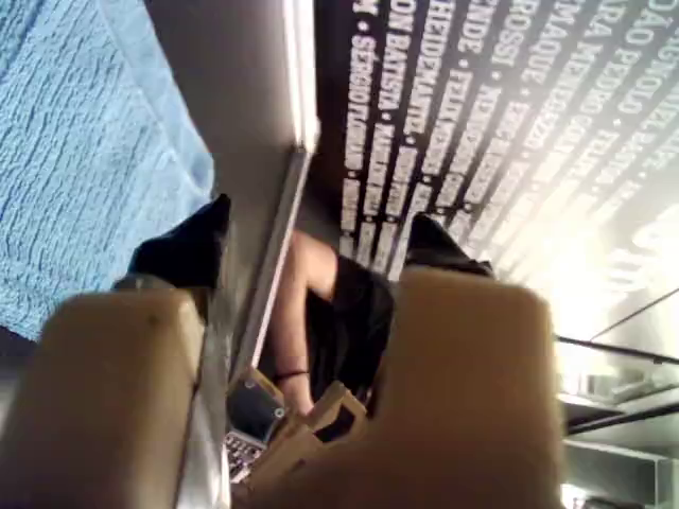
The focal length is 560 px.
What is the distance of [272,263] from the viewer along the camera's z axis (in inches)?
27.47

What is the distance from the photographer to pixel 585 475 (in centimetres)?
314.4

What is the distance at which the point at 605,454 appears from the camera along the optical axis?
3164 mm

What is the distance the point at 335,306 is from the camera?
3.750 ft

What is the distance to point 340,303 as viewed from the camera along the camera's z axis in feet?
3.762

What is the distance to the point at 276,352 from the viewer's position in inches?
38.35

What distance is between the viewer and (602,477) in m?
3.136

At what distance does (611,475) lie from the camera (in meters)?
3.137

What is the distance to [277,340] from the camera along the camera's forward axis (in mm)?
978
